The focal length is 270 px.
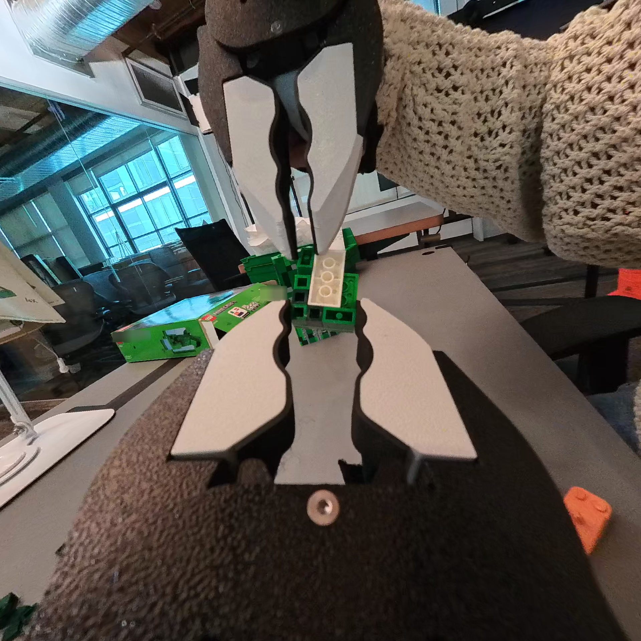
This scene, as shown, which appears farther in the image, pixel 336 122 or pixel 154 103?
pixel 154 103

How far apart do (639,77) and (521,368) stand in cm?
21.4

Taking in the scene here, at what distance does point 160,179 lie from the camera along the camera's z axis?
4.604 metres

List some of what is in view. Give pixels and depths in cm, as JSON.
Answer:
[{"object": "white plate", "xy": [326, 281], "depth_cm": 13.7}, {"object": "green lego build", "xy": [338, 315], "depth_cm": 13.2}, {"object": "grey table", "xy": [433, 312], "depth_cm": 42.4}]

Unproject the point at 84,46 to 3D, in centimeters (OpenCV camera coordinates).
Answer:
(-202.2, -234.9, 230.9)

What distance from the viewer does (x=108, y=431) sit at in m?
0.363

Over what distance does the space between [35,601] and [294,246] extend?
295 millimetres

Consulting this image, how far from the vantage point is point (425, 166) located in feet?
0.754

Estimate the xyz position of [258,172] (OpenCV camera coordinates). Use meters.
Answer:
(-0.031, -0.073, 0.134)

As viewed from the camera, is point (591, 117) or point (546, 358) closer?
point (591, 117)

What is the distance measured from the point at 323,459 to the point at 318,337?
234mm

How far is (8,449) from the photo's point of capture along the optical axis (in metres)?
0.374

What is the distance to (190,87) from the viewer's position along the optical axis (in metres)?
1.741

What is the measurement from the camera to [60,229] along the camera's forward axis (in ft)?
15.988

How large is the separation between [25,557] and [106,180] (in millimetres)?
6304

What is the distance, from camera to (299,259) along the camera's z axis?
142 millimetres

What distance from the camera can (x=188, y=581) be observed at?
1.61 inches

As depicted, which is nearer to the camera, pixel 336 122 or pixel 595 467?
pixel 336 122
